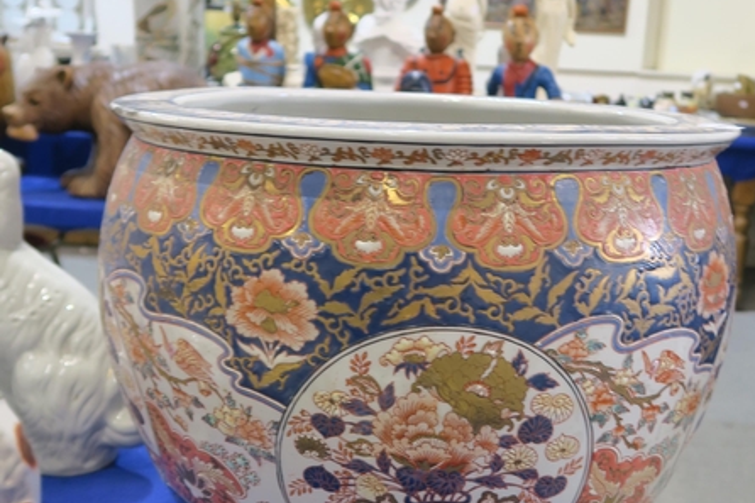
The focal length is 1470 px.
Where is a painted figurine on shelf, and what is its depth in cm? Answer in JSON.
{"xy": [522, 61], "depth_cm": 261.8}
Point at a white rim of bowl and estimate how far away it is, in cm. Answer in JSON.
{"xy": [412, 132], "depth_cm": 86.7}
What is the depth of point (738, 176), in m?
2.95
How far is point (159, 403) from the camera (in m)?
0.98
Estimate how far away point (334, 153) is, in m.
0.89
